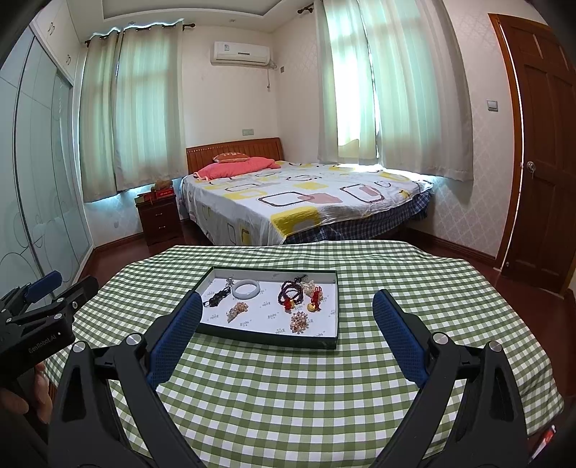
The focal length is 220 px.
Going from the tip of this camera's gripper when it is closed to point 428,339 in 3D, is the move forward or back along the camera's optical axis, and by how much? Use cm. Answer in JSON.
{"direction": "back", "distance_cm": 6.2}

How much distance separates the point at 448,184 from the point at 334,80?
1513 millimetres

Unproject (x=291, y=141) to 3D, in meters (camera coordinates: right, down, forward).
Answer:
(0.036, -1.255, 2.889)

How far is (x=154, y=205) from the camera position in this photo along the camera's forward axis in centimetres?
201.3

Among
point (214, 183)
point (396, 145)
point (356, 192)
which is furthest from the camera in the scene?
point (214, 183)

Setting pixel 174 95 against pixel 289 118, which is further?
pixel 289 118

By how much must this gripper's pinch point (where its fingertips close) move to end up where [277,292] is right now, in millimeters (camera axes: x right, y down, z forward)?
(-26, 105, 382)

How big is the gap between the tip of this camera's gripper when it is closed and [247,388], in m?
0.26

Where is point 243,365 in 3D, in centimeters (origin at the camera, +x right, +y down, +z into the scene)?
(-7.5, 22.6, 32.2)

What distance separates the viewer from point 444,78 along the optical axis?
102.2 centimetres

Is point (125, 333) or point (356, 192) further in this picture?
point (356, 192)

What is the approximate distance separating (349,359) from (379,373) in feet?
0.19

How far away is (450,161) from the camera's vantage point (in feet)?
4.17

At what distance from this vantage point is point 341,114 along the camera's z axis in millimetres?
1973

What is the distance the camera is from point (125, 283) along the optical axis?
557 mm

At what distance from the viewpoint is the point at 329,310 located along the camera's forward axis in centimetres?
43.9

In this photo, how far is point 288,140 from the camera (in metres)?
2.93

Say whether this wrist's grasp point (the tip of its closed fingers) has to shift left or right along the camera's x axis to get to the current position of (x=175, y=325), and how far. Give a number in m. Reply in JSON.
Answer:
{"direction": "left", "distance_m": 0.049}

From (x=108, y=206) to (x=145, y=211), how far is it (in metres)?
0.61

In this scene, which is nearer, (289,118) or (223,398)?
(223,398)

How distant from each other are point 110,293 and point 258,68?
10.806 feet

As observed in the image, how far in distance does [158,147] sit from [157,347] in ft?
8.91

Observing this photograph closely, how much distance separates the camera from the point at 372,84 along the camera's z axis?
1.60 m

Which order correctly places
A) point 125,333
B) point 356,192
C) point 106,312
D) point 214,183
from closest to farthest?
1. point 125,333
2. point 106,312
3. point 356,192
4. point 214,183

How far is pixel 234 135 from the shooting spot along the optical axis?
2.72 meters

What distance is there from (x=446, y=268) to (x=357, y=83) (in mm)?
1911

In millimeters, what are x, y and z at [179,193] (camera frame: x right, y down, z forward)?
(-1296, -457, 2393)
